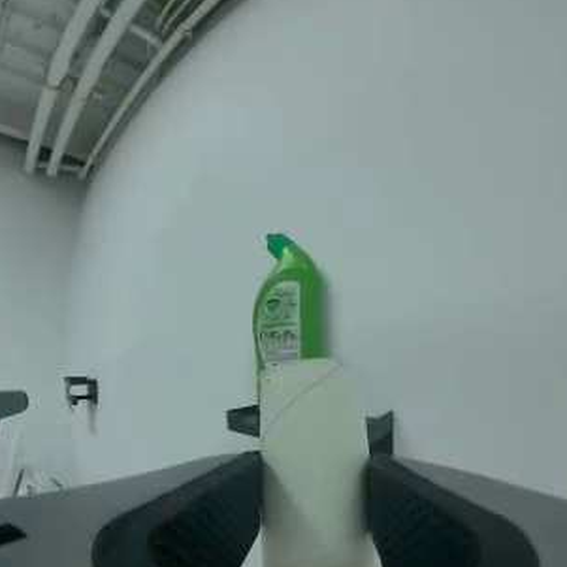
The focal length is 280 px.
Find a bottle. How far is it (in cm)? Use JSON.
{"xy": [285, 306], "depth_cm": 33.9}
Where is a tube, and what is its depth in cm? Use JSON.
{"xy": [317, 496], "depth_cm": 10.1}
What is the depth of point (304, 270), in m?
0.34
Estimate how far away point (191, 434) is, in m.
0.51
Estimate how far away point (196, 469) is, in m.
0.09
